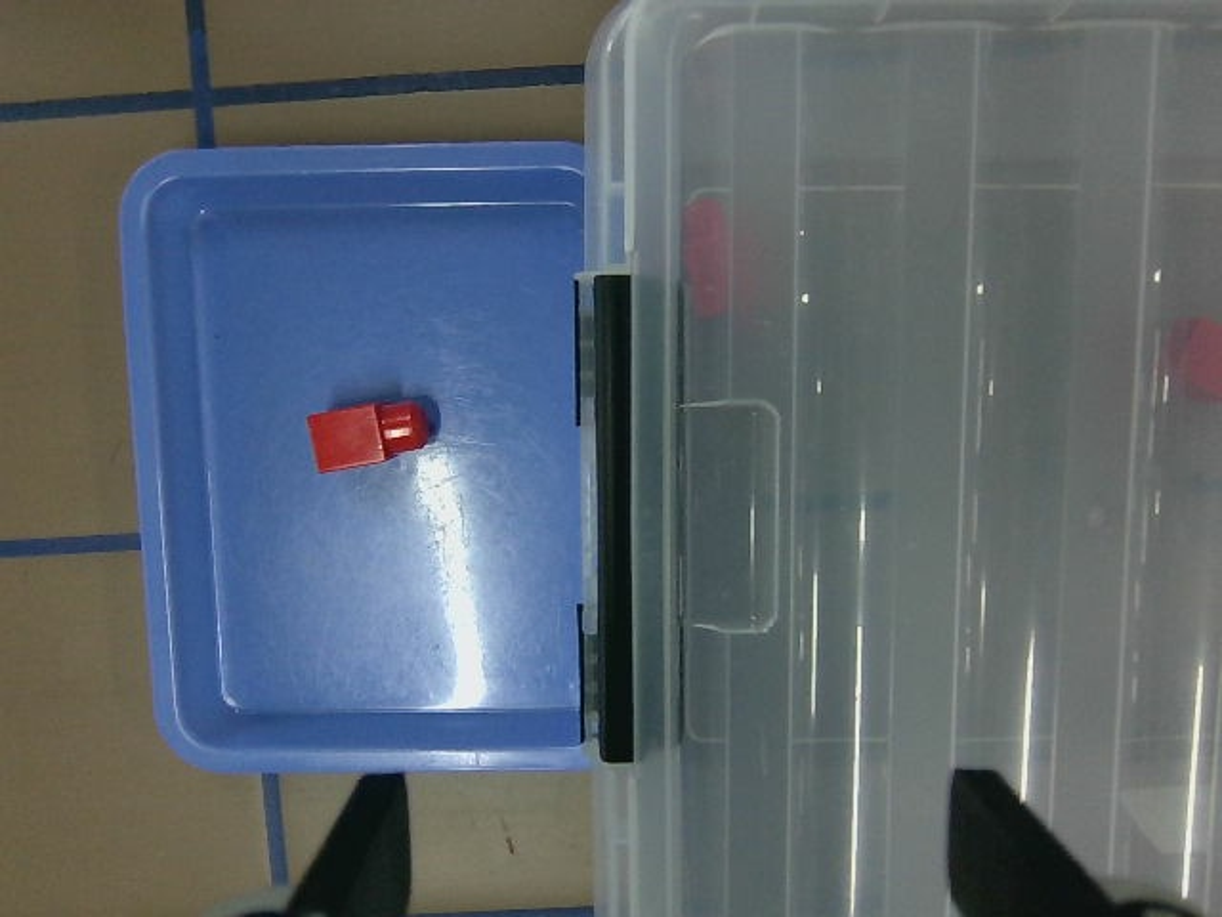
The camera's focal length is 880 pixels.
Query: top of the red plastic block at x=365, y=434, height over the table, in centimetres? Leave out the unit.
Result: 3.0
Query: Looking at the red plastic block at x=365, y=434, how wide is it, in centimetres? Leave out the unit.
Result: 3.2
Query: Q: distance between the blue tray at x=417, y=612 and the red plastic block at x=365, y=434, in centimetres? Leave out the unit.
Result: 10.8
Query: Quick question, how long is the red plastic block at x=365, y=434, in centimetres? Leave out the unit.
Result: 6.0
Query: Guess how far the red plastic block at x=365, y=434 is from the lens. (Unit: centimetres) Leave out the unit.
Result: 46.4
